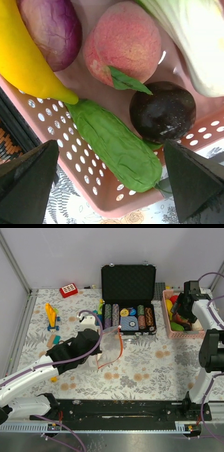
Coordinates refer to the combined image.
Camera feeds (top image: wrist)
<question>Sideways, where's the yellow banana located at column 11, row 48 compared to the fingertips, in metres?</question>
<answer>left 0.076 m</answer>
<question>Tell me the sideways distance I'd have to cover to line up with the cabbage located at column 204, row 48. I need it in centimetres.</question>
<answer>right 7.7 cm</answer>
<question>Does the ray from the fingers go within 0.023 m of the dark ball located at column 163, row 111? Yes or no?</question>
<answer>no</answer>
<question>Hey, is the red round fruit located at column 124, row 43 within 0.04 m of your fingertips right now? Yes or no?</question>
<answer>no</answer>
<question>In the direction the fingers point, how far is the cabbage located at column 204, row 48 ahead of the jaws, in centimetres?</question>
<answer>7.1 cm</answer>
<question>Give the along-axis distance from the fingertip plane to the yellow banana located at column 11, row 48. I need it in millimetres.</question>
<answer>61 mm</answer>
